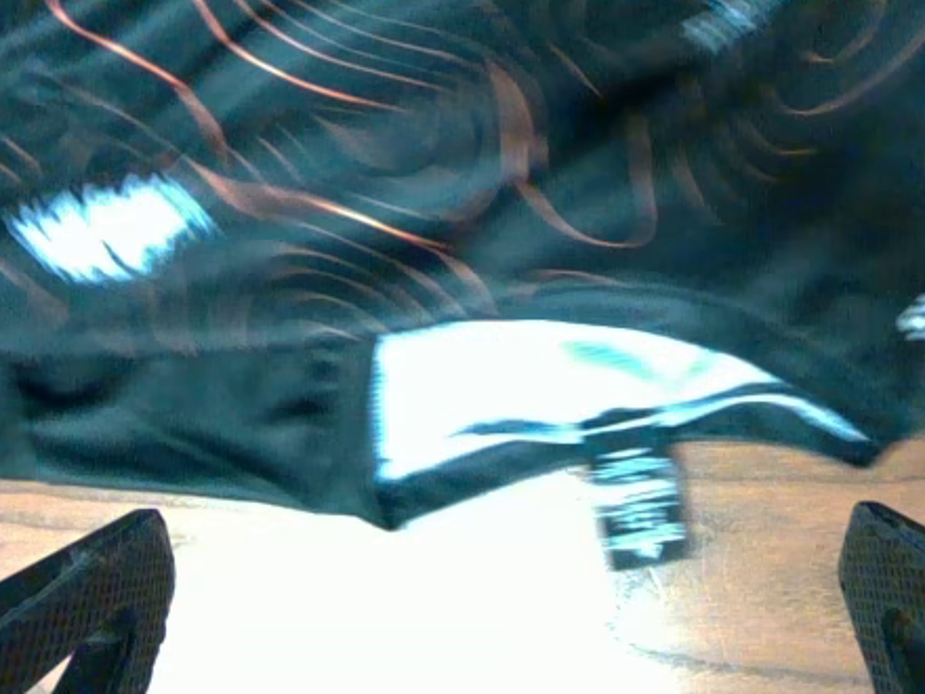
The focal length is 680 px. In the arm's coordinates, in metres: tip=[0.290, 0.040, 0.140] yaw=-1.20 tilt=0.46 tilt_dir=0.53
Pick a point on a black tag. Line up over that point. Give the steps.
Black tag: pixel (635, 472)
Where the gripper would land: (535, 421)
Error right in the picture: about 0.036 m
Error up in the picture: about -0.018 m
Picture right, in the arm's axes = (cos(yaw), sin(yaw)) = (cos(-1.20), sin(-1.20)) = (0.362, -0.932)
Picture up, in the arm's axes = (-sin(yaw), cos(yaw)) = (0.932, 0.362)
Move = error right * picture right + error up * picture up = 0.036 * (0.362, -0.932) + (-0.018) * (0.932, 0.362) = (-0.004, -0.040) m
New position = tip + move = (0.290, 0.040) + (-0.004, -0.040) = (0.286, 0.000) m
Length of the move = sqrt((-0.004)^2 + (-0.040)^2) = 0.040 m
Already lined up (within 0.02 m)? 0.040 >= 0.02, so no
